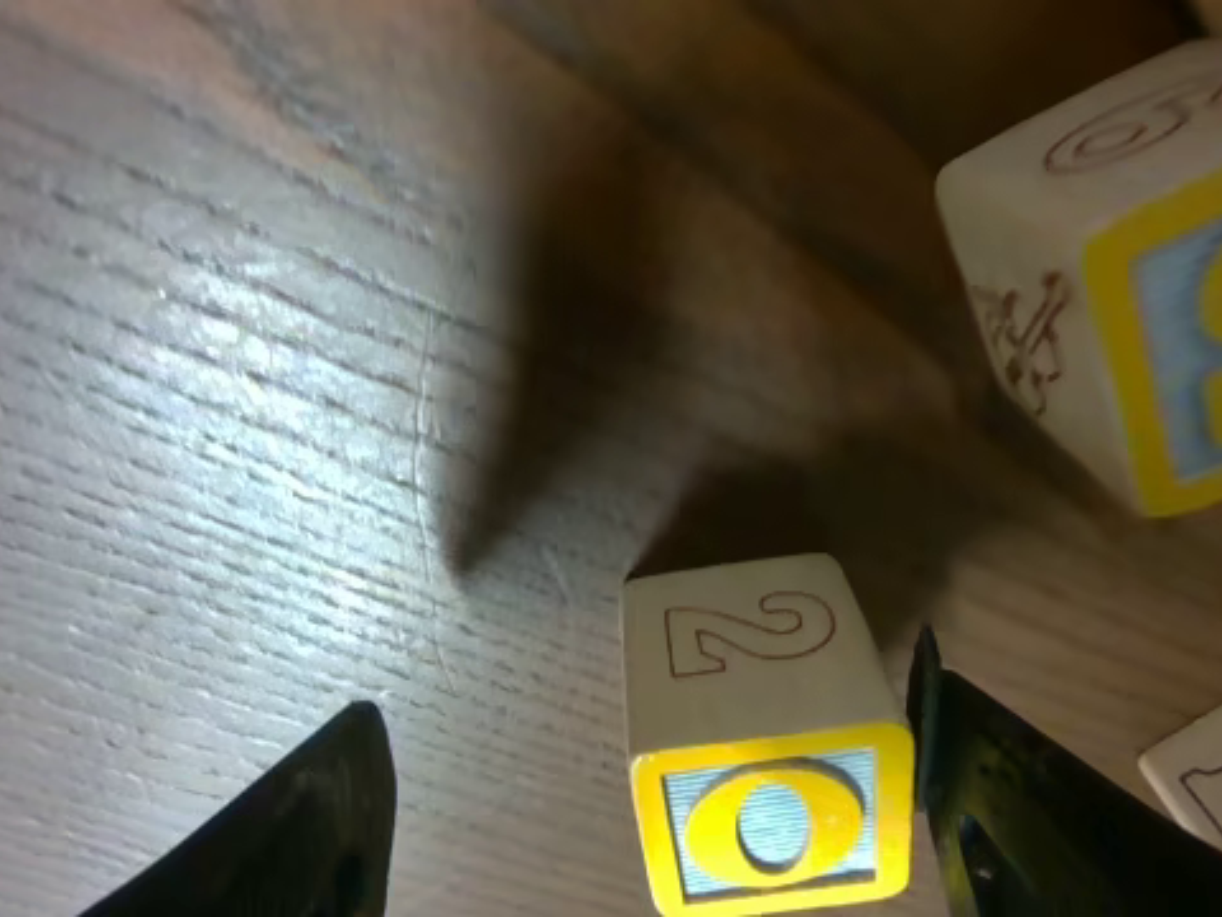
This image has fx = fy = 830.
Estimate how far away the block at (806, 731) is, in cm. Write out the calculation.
True size ≈ 2.9 cm
Edges: (630, 753), (903, 719)
Apparent size = √((903 − 630)² + (753 − 719)²) = 275 px
Distance = focal length × true size ÷ apparent size = 830 × 2.9 ÷ 275 = 8.8 cm
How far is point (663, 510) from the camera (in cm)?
10.5
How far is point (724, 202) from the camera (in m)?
0.087
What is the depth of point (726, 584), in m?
0.105
